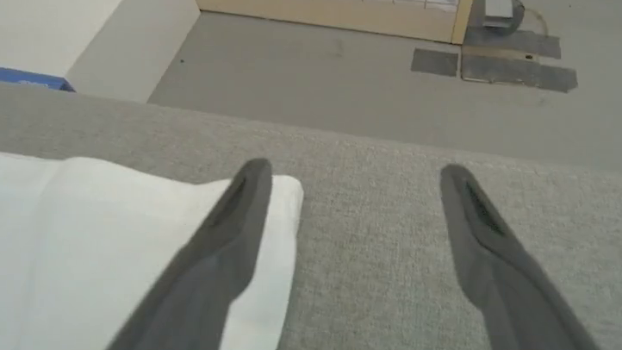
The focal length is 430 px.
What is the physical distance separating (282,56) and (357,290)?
1.848 feet

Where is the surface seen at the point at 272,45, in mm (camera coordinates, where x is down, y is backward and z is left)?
(-209, -675, 62)

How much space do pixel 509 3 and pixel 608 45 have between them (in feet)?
0.57

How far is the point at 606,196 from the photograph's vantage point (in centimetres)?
16.9

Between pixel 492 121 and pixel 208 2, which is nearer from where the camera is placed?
pixel 492 121

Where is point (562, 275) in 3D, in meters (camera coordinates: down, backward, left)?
(0.035, -0.148, -0.088)

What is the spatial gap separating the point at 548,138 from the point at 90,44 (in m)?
0.60

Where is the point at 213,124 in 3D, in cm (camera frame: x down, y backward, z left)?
(-2.5, -21.1, 4.8)

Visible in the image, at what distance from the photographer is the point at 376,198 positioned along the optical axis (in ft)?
0.56

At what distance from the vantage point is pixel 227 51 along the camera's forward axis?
2.239ft

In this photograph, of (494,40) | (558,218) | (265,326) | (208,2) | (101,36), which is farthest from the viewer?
(208,2)

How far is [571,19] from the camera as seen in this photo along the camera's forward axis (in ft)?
2.05

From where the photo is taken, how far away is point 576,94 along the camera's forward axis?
559 millimetres

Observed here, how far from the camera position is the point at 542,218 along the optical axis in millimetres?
164

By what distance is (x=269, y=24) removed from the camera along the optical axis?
70.0 cm

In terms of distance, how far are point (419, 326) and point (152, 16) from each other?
0.62 meters

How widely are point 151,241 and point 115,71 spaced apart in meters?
0.49

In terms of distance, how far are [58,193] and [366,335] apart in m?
0.13

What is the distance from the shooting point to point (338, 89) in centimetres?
61.6

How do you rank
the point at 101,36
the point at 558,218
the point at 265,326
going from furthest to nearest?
the point at 101,36
the point at 558,218
the point at 265,326

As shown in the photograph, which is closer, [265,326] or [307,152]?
[265,326]

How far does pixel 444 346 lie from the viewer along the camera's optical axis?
13.8 centimetres

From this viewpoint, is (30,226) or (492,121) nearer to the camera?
(30,226)
